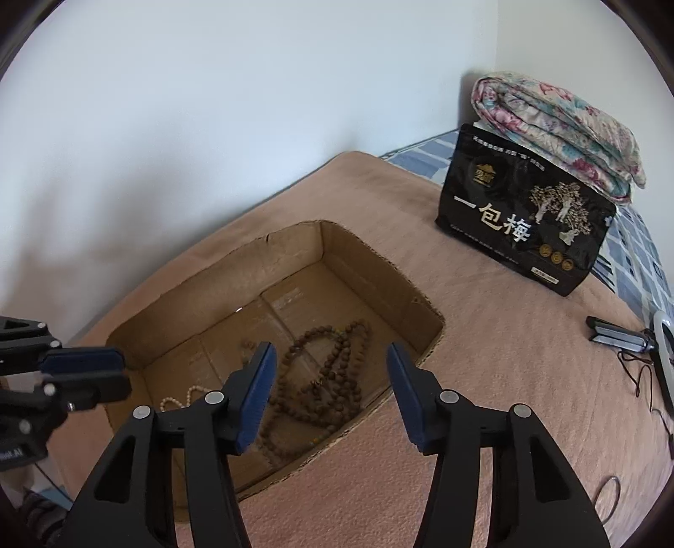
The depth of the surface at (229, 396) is eight centimetres.
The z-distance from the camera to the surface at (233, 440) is six centimetres.
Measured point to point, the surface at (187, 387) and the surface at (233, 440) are eighteen centimetres apart.
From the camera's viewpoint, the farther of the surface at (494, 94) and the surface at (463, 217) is the surface at (494, 94).
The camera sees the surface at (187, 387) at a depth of twenty centimetres.
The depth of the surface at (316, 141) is forty-one centimetres.
